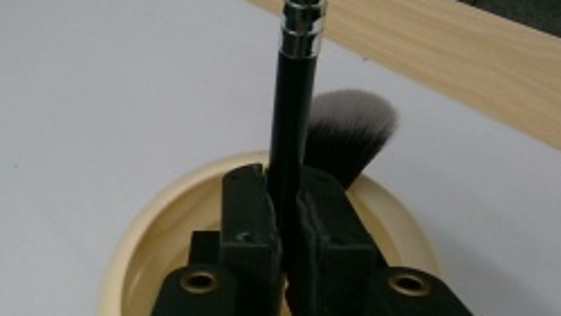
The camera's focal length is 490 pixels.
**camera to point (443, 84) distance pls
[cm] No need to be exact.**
~32 centimeters.

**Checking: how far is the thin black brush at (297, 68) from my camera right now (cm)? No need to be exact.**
~8 centimeters.

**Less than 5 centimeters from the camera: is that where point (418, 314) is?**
No.

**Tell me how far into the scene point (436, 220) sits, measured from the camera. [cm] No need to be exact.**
~25 centimeters.

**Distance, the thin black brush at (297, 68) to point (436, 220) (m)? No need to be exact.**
~0.18 meters.

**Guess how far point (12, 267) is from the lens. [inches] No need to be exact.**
~10 inches.

